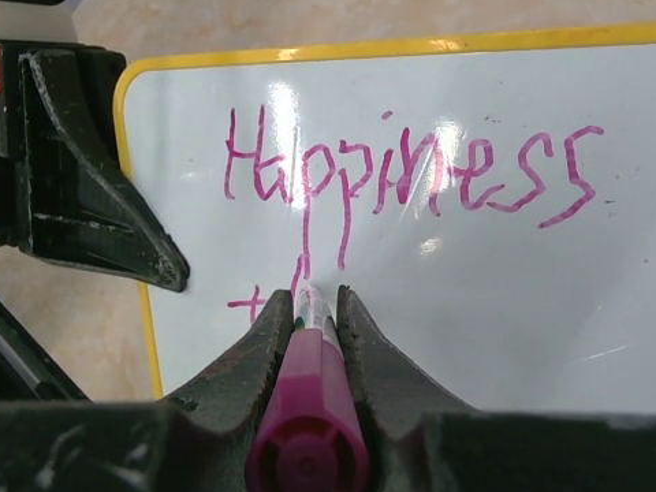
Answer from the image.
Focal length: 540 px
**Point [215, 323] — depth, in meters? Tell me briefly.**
Along the camera's viewing axis, point [215, 323] is 0.257 m out.

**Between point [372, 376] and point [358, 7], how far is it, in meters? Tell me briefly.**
The 3D distance between point [358, 7] and point [372, 376] comes to 0.414 m.

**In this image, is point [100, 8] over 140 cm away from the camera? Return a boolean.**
False

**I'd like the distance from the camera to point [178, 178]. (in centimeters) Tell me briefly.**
The z-distance from the camera to point [178, 178] is 24.4 cm.

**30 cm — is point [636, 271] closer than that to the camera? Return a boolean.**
True

